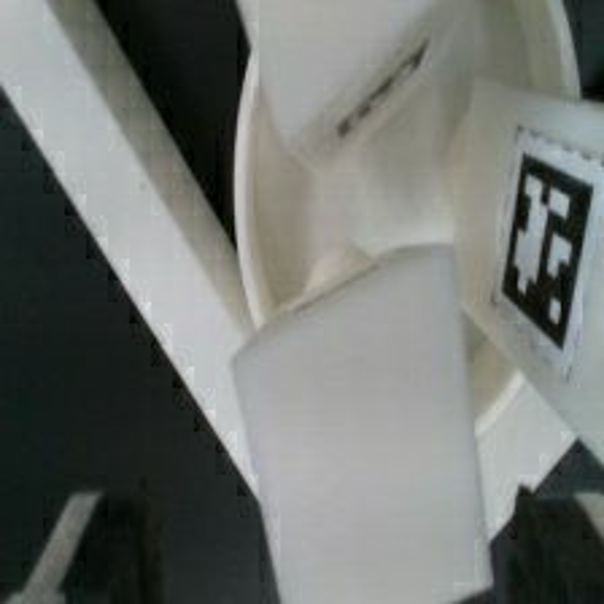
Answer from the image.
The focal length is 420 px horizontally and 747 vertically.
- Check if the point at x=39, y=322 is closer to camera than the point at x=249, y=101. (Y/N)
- N.
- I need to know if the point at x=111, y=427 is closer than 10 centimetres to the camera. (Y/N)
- N.
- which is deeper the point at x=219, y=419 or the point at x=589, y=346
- The point at x=219, y=419.
